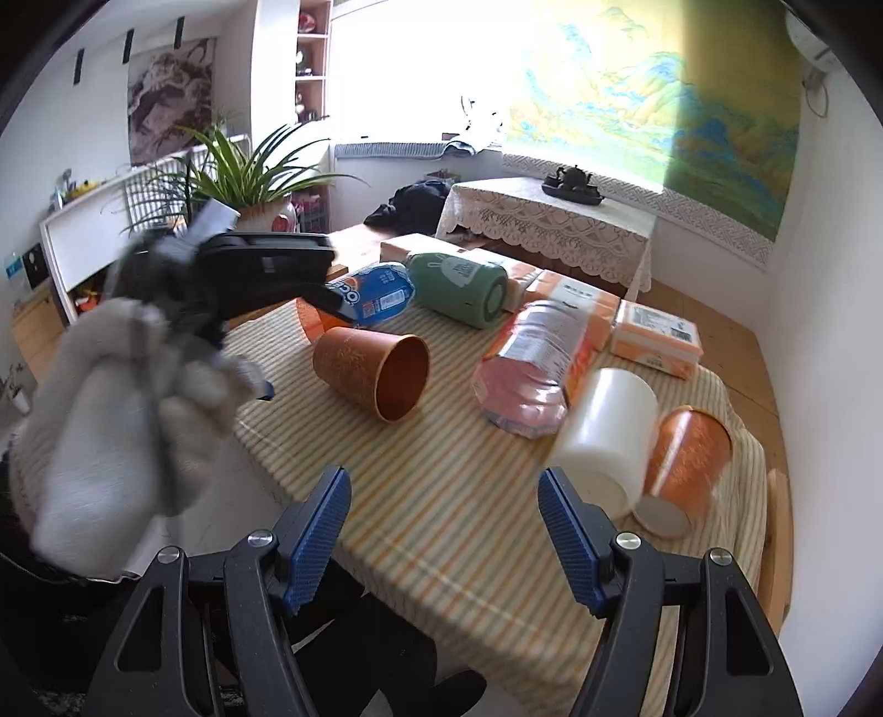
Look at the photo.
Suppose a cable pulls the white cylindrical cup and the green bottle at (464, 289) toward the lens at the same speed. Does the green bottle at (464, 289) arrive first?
No
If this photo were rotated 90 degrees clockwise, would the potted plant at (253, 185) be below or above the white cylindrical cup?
Above
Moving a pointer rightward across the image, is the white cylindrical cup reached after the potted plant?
Yes
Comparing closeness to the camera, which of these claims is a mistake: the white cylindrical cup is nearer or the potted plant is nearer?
The potted plant is nearer
